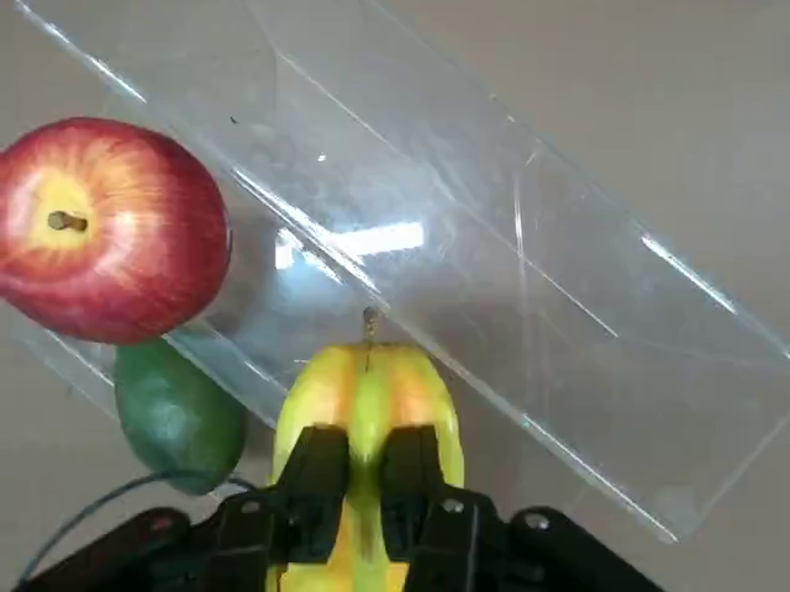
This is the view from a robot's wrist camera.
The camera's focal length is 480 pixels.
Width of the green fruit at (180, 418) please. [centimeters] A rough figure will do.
Close to 5 cm.
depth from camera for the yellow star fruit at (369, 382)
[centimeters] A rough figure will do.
The yellow star fruit at (369, 382) sits about 15 cm away.
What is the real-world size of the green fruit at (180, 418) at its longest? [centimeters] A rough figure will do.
close to 8 cm
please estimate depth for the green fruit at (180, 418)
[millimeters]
The camera is 226 mm from the green fruit at (180, 418).
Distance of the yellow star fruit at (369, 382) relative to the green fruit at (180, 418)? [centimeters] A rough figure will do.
About 13 cm, straight-line.
